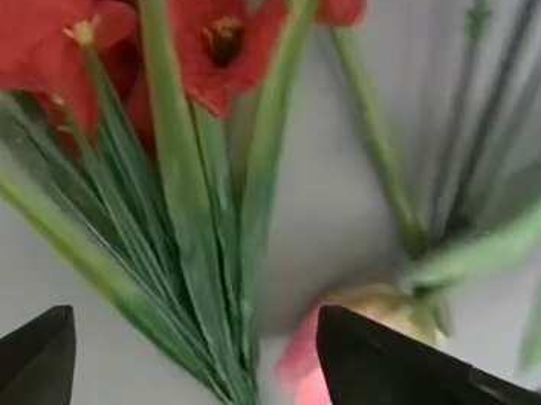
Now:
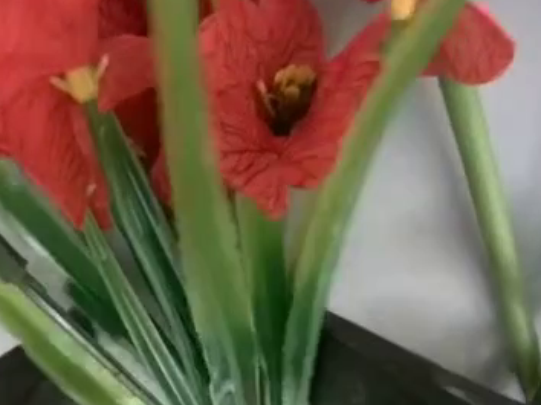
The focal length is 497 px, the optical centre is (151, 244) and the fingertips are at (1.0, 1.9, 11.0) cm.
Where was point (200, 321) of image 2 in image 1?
[173, 201]
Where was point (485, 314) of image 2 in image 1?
[380, 208]
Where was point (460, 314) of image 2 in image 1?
[363, 211]
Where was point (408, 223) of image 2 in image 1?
[319, 143]
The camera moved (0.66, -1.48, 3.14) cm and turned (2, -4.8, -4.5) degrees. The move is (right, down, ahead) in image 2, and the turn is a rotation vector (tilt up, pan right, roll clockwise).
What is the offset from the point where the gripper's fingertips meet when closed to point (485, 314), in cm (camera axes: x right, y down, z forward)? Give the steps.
Same point in image 1: (380, 208)
Lens distortion: small
Without the rotation = (380, 208) rotated by (-2, 4.8, 4.5) degrees = (434, 245)
Parallax in y = 245 - 314 = -69 px
Pixels from centre = 245 - 244 = 1 px
Depth = (focal length * move down - pixels from centre * move ahead) / parallax = (497 * (-1.48) - 1 * 3.14) / (-69) = (-735.56 - 3.14) / (-69) = -738.7 / (-69) = 10.7 cm
Right of the camera = (x - centre x) * depth / focal length = (485 - 151) * 10.7 / 497 = 7.2 cm
Down from the camera = (y - centre y) * depth / focal length = (314 - 244) * 10.7 / 497 = 1.5 cm
From the fingertips = (right, down, depth) - fingertips = (7.2, 1.5, 10.7) - (1.0, 1.9, 11.0) = (6.2, -0.4, -0.3) cm
Would closing now pinch that exact spot? no
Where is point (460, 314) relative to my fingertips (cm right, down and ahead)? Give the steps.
Same point in image 1: (363, 211)
Lens distortion: small
Without the rotation = (363, 211) rotated by (-2, 4.8, 4.5) degrees = (415, 246)
Parallax in y = 246 - 314 = -68 px
Pixels from centre = 246 - 244 = 2 px
Depth = (focal length * move down - pixels from centre * move ahead) / parallax = (497 * (-1.48) - 2 * 3.14) / (-68) = (-735.56 - 6.28) / (-68) = -741.84 / (-68) = 10.9 cm
Right of the camera = (x - centre x) * depth / focal length = (460 - 151) * 10.9 / 497 = 6.8 cm
Down from the camera = (y - centre y) * depth / focal length = (314 - 244) * 10.9 / 497 = 1.5 cm
From the fingertips = (right, down, depth) - fingertips = (6.8, 1.5, 10.9) - (1.0, 1.9, 11.0) = (5.8, -0.4, -0.1) cm
Would closing now pinch that exact spot? no
